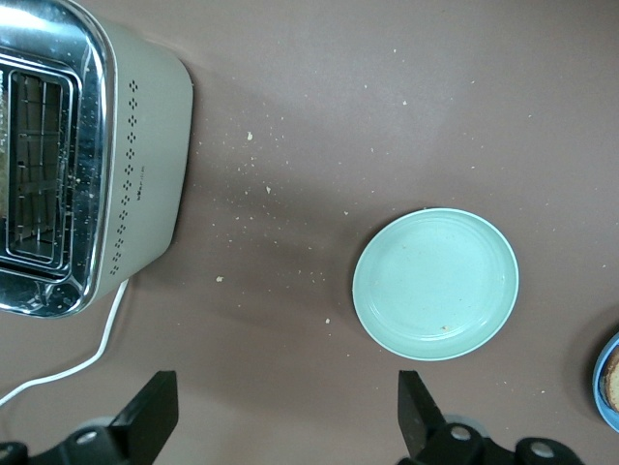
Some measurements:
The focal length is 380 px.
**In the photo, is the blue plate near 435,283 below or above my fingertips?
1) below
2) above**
2

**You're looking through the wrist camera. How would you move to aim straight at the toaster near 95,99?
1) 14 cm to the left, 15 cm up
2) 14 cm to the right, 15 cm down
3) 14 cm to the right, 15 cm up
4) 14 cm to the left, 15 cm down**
1

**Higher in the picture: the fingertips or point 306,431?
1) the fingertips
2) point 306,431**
1

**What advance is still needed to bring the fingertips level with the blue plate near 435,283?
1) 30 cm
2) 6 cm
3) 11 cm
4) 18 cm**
1

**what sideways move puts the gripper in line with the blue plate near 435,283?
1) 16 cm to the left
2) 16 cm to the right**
2

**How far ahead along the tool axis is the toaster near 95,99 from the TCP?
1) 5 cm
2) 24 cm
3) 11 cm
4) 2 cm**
3

